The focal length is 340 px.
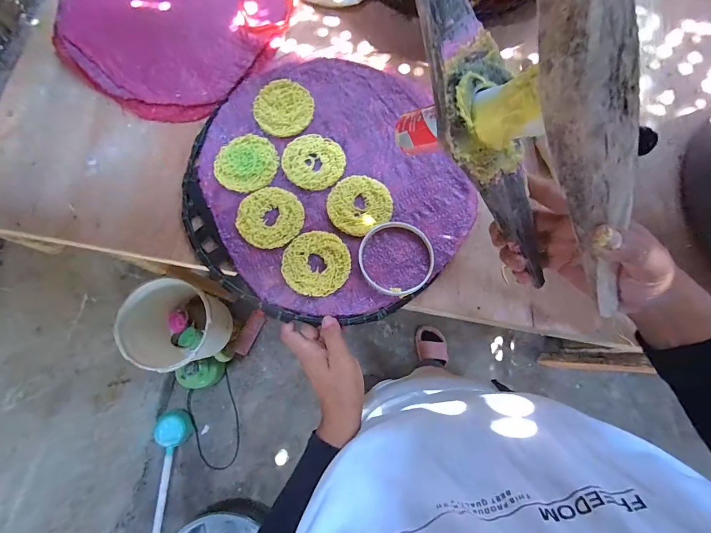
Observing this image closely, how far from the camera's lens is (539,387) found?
1.234 m

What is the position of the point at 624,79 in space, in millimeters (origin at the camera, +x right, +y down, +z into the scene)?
(126, -88, 164)

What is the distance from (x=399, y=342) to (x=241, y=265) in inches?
39.07

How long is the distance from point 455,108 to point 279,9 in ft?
1.472

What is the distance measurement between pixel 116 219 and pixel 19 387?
0.539 m

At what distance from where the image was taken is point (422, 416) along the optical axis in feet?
1.017

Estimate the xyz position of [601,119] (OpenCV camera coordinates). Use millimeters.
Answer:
(116, -70, 165)

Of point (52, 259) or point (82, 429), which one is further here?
point (82, 429)

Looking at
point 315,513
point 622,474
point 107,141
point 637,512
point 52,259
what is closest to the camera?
point 637,512

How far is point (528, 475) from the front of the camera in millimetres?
232

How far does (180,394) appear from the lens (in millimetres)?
1252

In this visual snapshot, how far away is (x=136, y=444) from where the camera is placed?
110.6 centimetres

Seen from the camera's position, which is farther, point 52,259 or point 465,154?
point 52,259

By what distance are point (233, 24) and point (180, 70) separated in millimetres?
103

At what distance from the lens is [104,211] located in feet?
1.421

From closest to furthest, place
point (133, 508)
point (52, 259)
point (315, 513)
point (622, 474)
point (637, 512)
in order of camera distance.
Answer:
point (637, 512) < point (622, 474) < point (315, 513) < point (52, 259) < point (133, 508)

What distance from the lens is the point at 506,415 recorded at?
278mm

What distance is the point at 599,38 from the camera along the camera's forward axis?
0.148 meters

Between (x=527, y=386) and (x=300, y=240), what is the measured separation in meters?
1.177

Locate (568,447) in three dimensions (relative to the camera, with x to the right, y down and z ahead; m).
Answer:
(0.148, 0.126, 0.242)

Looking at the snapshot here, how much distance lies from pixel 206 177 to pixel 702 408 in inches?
21.84

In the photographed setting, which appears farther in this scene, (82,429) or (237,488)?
(237,488)

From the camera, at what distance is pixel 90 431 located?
0.907m
